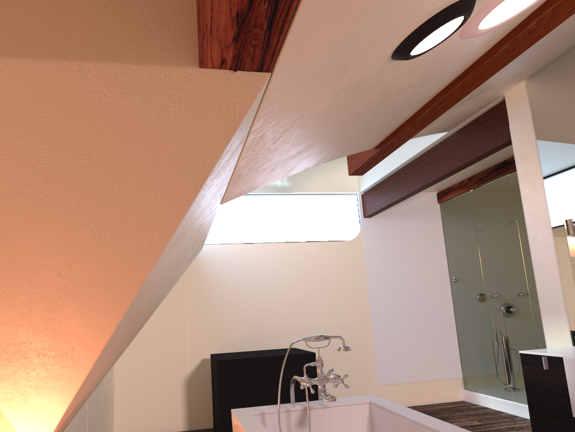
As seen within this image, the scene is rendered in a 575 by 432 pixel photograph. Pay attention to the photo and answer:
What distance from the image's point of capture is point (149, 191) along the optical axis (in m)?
1.06

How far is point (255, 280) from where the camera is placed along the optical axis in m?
5.56

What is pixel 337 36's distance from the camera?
918 millimetres

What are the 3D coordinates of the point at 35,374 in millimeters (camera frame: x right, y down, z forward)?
(-822, 450, 1621)

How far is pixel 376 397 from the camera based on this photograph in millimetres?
2703

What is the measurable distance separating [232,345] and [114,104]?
15.5 feet

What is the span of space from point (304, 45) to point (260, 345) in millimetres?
4848

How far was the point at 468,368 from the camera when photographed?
227 inches

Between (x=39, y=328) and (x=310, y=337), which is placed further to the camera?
(x=310, y=337)

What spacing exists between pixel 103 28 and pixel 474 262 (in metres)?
5.34

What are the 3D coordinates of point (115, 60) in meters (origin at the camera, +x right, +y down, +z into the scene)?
(-0.29, -0.29, 0.83)

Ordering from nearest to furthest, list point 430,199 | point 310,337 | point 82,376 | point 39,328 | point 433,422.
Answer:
point 39,328, point 82,376, point 433,422, point 310,337, point 430,199

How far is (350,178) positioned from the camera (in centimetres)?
606

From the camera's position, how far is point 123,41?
84cm

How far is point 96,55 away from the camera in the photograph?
822 millimetres

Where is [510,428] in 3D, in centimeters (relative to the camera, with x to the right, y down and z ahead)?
(200, 173, 447)

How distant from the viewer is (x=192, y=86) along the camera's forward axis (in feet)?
2.89

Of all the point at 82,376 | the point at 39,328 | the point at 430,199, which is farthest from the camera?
the point at 430,199

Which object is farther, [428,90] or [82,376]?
[428,90]

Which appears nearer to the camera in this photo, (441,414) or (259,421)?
(259,421)

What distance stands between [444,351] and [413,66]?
496 cm

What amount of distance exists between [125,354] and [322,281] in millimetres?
2268

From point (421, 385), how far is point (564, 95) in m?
3.86
